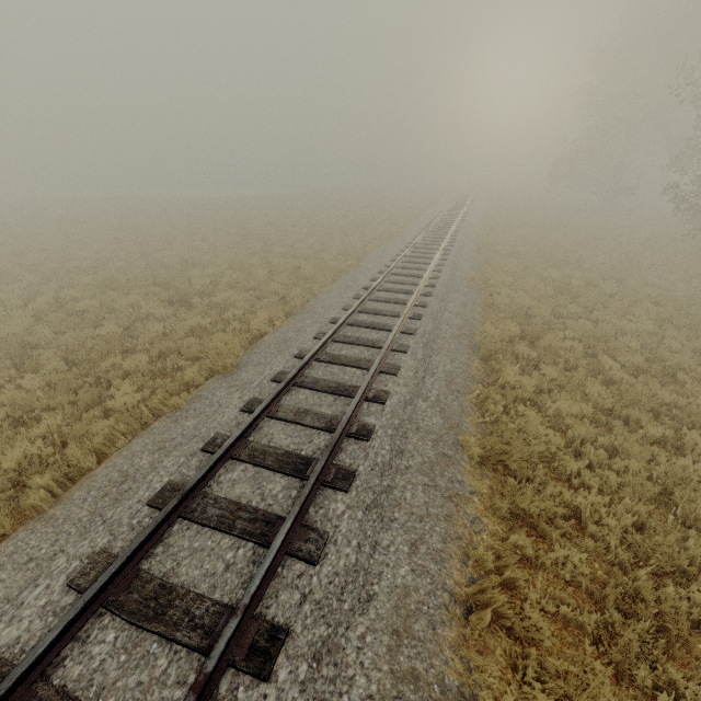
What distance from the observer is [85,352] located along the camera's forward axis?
934cm

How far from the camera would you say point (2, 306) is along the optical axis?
490 inches

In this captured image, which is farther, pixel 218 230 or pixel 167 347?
pixel 218 230

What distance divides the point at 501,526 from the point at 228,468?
4.17 metres

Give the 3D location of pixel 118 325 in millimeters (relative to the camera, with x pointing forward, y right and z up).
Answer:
(10734, -7095, 755)

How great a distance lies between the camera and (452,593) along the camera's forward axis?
4.04 meters

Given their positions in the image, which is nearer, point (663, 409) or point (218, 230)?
point (663, 409)

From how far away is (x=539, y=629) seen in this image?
3.82m

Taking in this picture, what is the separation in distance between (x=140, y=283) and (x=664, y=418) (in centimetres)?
1735

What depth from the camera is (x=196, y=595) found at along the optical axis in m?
3.73

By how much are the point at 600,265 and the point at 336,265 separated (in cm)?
1262

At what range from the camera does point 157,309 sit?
11188mm

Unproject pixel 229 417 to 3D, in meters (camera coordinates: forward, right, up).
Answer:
(6.39, -2.21, -1.23)

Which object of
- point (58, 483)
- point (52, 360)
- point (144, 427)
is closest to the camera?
point (58, 483)

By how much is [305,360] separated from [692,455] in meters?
7.33

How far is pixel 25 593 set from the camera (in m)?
3.87

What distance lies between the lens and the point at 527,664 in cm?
367

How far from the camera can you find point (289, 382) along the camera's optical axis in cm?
721

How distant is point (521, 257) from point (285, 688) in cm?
1947

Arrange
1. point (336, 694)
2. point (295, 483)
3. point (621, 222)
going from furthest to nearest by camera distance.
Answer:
1. point (621, 222)
2. point (295, 483)
3. point (336, 694)

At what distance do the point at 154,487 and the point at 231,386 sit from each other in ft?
9.26

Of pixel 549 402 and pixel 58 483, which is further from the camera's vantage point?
pixel 549 402

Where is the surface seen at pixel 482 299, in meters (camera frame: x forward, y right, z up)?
(12.99, 4.89, 1.89)
